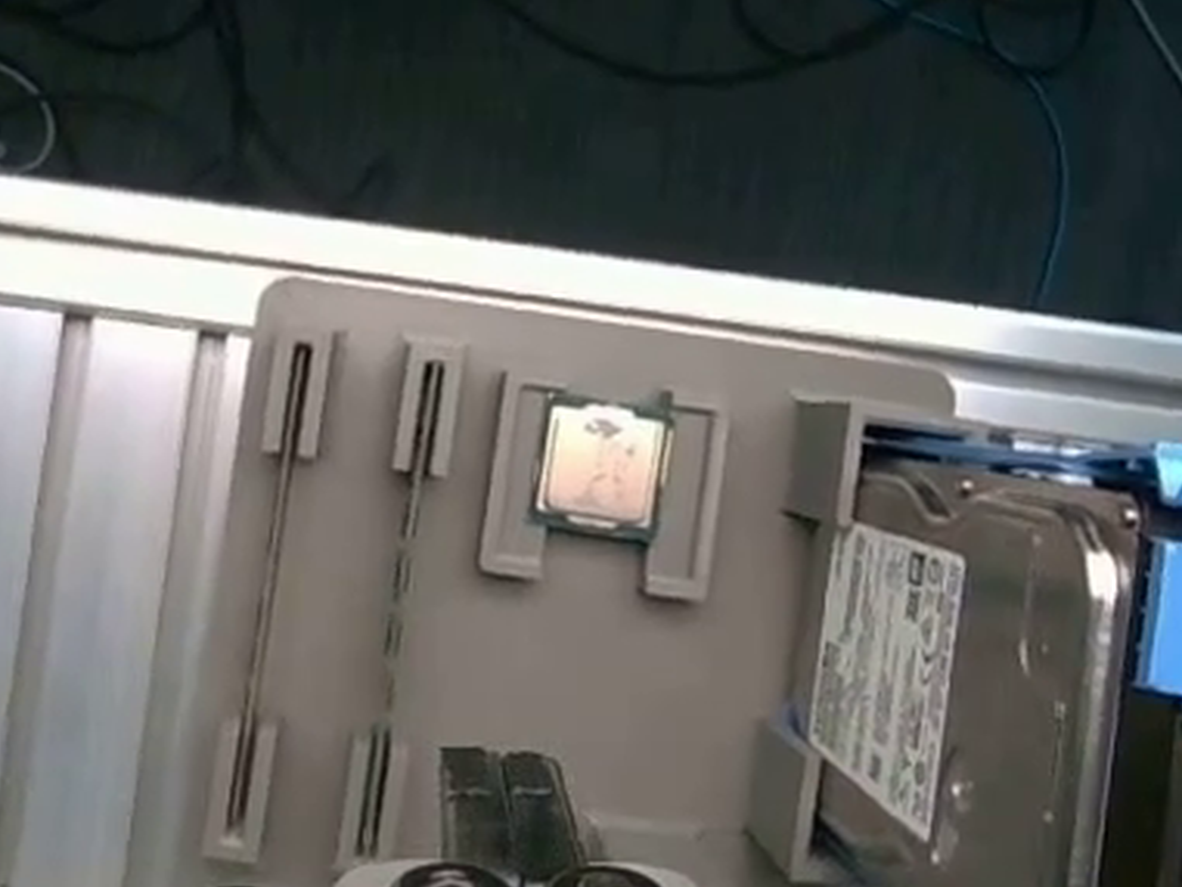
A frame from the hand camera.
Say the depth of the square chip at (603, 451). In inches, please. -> 13.6 in.
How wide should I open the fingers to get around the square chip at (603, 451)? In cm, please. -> 3.4 cm.
